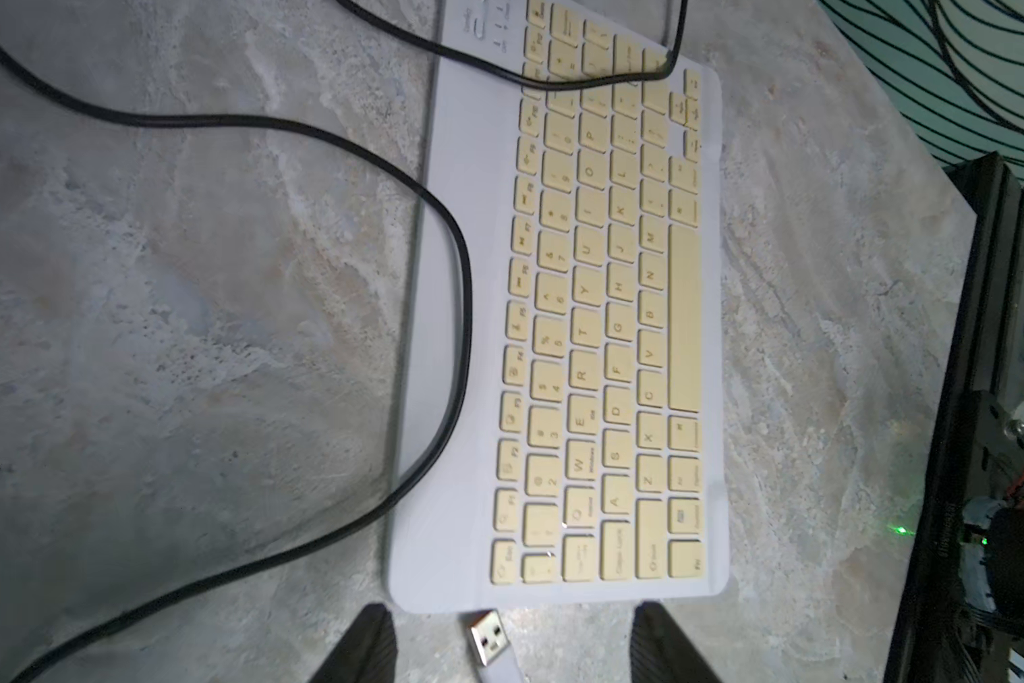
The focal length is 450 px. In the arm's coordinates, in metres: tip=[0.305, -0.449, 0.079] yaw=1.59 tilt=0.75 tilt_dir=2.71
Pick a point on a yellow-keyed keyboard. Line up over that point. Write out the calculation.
Yellow-keyed keyboard: at (597, 513)
Where the gripper would land: (438, 561)
Error right in the picture ≈ 0.064 m
Error up in the picture ≈ 0.012 m
Picture right, in the arm's axes = (cos(yaw), sin(yaw)) = (cos(1.59), sin(1.59)) = (-0.019, 1.000)
Picture up, in the arm's axes = (-sin(yaw), cos(yaw)) = (-1.000, -0.019)
Move = error right · picture right + error up · picture up = 0.064 · (-0.019, 1.000) + 0.012 · (-1.000, -0.019) = (-0.013, 0.064) m
Target = tip + move = (0.305, -0.449) + (-0.013, 0.064) = (0.292, -0.385) m
Distance to move = √((-0.013)² + 0.064²) = 0.065 m
Lined up already (within 0.02 m)? 0.065 ≥ 0.02, so no
